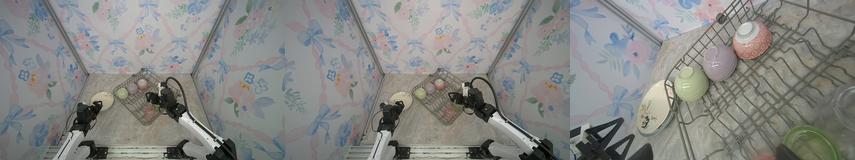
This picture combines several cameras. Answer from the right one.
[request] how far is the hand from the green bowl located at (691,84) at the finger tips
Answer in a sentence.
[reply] The straight-line distance between the gripper tips and the green bowl located at (691,84) is 29.3 cm.
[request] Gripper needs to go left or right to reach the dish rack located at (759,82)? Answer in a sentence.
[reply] The side of the gripper that the dish rack located at (759,82) is on is the right.
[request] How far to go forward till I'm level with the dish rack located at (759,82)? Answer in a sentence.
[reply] Moving straight along its axis, the tool tip reaches the level of the dish rack located at (759,82) after 24.1 cm.
